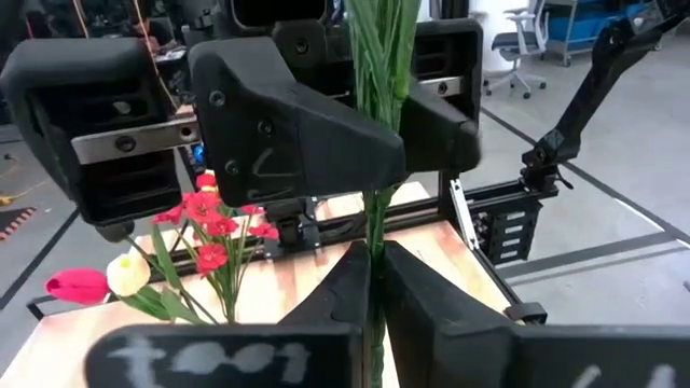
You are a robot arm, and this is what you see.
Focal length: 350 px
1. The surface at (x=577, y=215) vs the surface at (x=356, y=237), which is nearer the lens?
The surface at (x=356, y=237).
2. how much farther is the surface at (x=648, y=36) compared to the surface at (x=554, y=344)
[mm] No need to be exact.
About 534 mm.
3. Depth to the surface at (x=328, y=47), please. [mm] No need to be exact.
About 152 mm.
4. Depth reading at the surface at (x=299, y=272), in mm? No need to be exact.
About 728 mm.
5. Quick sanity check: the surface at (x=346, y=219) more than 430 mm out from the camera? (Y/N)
Y.
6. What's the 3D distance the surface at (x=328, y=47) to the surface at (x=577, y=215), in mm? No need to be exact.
About 2347 mm.
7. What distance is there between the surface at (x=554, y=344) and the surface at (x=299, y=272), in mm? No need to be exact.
About 718 mm.
